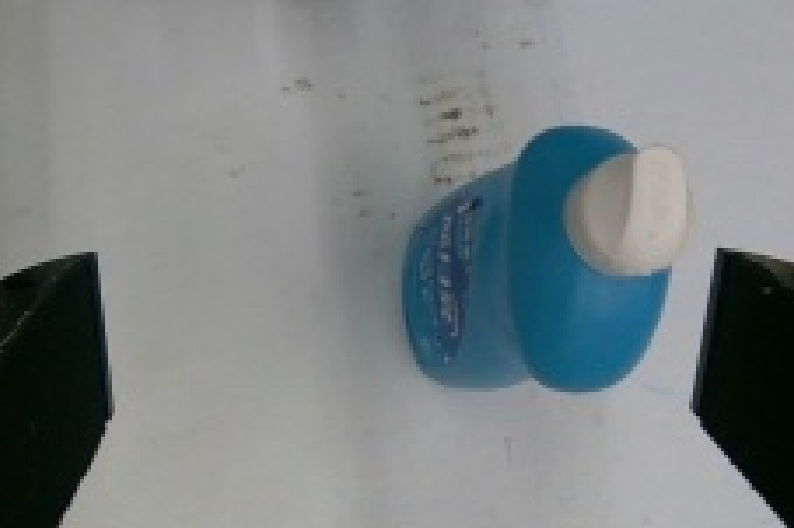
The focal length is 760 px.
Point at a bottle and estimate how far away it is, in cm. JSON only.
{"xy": [540, 253], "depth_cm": 22.4}
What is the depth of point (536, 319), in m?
0.226
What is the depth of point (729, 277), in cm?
9.7
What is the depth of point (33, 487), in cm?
8.0
